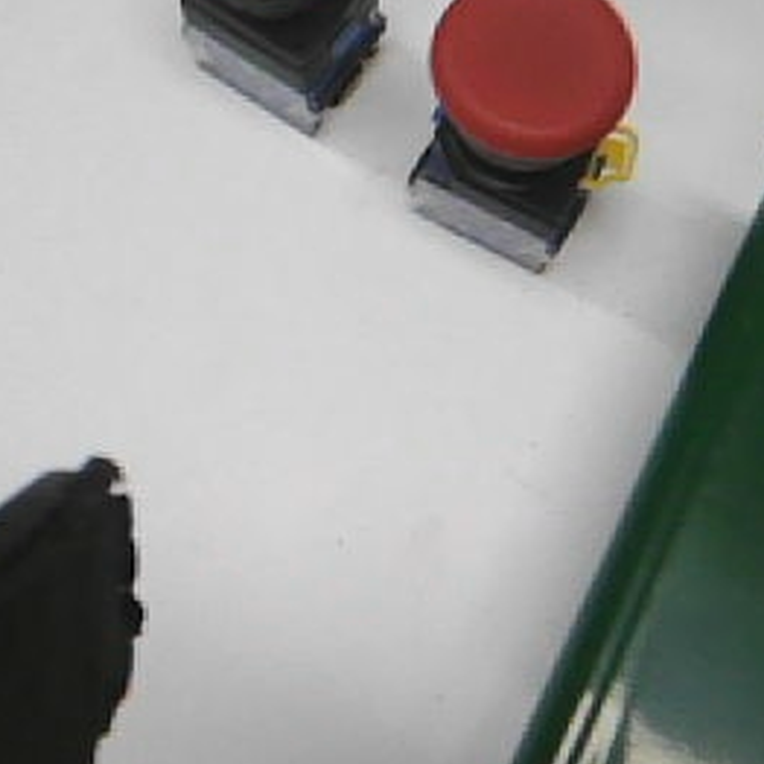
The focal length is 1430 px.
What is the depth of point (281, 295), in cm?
32.3
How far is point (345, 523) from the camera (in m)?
0.307
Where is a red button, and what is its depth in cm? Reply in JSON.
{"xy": [532, 51], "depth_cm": 26.5}
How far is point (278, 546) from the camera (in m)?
0.305
